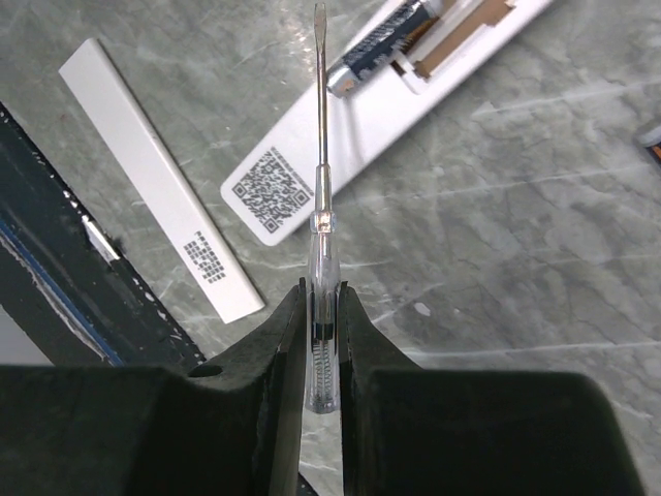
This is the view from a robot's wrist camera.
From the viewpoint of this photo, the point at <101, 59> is 18.7 cm away.
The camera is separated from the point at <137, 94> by 19.2 cm.
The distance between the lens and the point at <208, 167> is 19.6 cm.
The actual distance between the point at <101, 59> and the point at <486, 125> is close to 17.5 cm.
